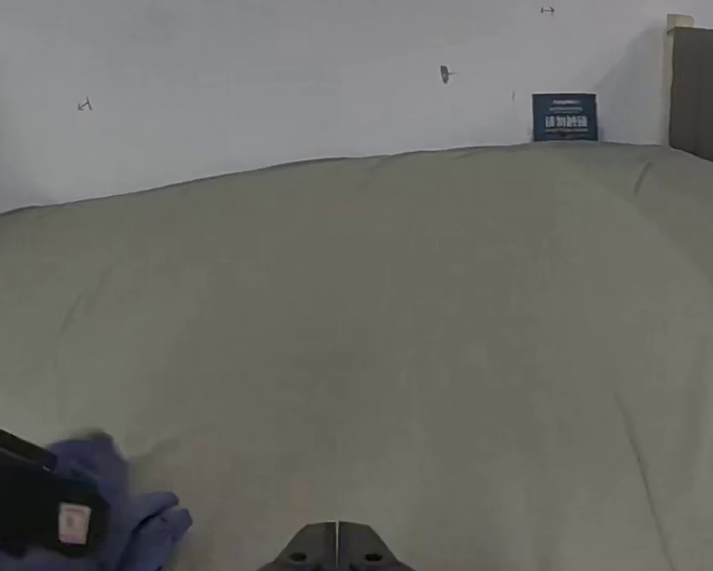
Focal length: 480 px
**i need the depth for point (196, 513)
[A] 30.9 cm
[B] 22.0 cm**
A

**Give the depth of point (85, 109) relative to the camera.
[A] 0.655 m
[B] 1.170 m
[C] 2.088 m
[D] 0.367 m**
B

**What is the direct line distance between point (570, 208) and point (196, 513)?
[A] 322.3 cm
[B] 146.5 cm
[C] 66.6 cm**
C

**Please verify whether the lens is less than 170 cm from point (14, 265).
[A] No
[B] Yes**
B

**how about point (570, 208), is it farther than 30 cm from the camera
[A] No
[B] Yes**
B

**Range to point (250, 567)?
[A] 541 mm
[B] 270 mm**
B

